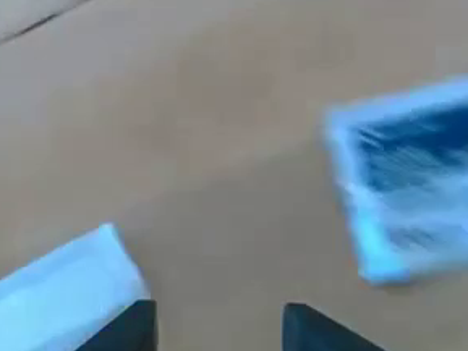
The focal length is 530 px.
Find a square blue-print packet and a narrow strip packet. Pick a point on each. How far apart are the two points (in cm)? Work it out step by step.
Square blue-print packet: pixel (433, 199), depth ≈ 17.0 cm
Narrow strip packet: pixel (18, 327), depth ≈ 19.5 cm
Offset across the image ≈ 14.9 cm
Depth offset = 19.5 - 17.0 = 2.5 cm
Straight-line distance = sqrt(offset across the image^2 + depth offset^2) = sqrt(14.9^2 + 2.5^2) = 15.1 cm
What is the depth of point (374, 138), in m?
0.17
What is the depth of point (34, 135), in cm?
19.6
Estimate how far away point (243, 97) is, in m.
0.18
